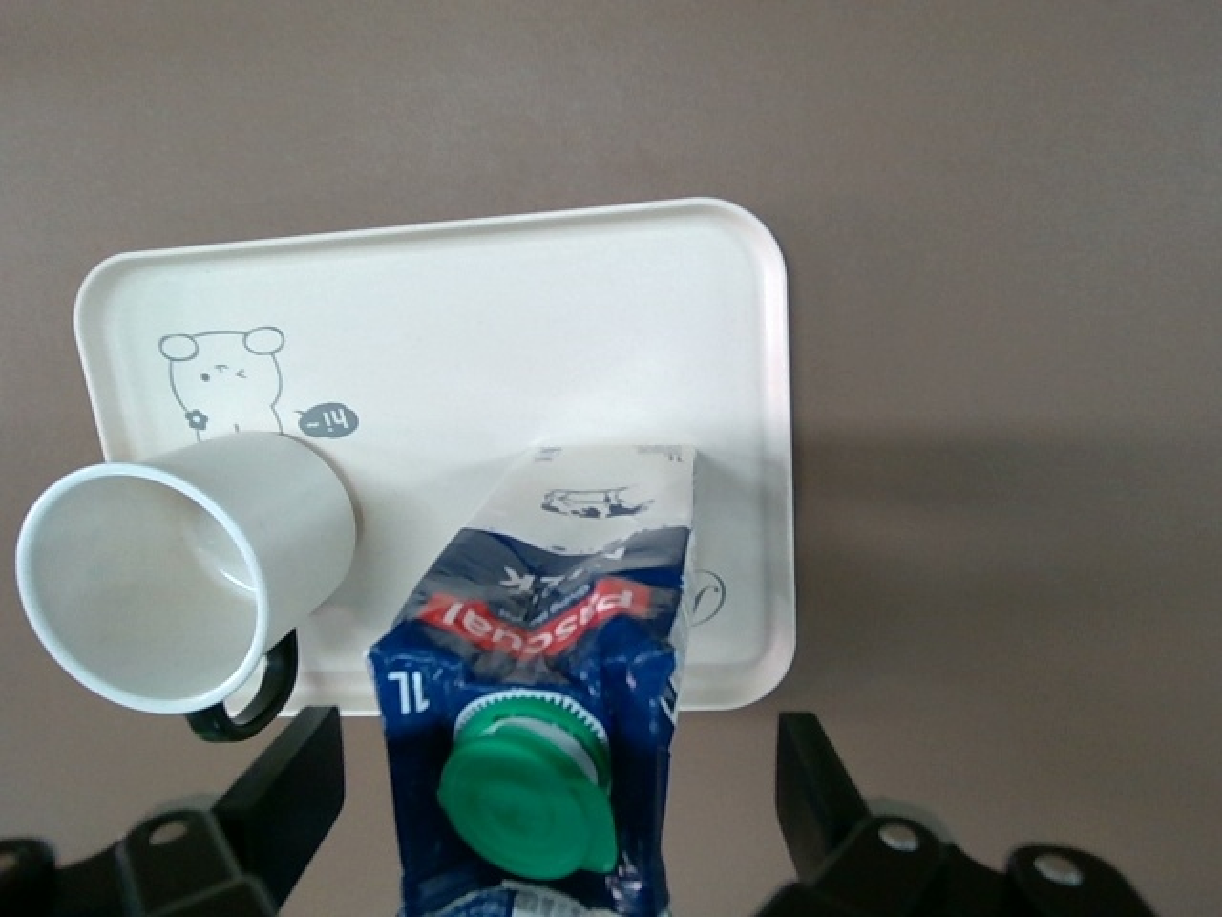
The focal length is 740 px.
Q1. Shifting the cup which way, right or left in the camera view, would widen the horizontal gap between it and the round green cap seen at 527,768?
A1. left

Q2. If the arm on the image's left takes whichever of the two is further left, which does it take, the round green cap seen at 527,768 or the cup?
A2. the cup

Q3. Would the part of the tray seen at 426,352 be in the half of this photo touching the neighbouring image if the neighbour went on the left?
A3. yes

